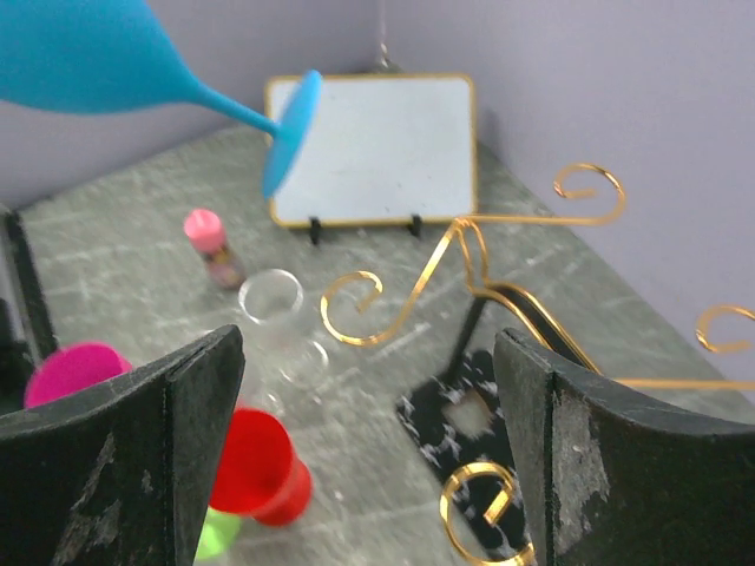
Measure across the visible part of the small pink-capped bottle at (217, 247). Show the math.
Real size ≈ 3.7 cm
Edges: (202, 257), (227, 242)
Apparent size = √((227 - 202)² + (257 - 242)²) = 29 px
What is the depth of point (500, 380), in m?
0.140
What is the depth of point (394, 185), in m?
0.675
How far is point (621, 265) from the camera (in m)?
0.650
